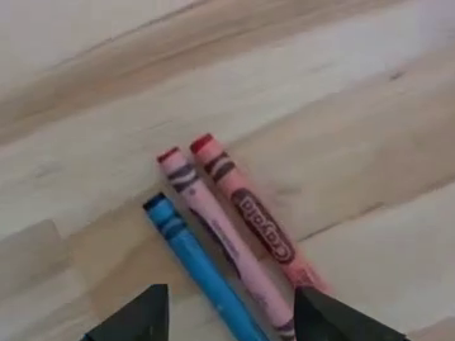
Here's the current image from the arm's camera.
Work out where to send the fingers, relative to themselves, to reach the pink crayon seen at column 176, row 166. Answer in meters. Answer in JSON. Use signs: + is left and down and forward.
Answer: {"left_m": 0.016, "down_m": -0.030, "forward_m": 0.033}
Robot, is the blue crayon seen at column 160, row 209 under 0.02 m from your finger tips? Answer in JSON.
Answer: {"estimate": false}
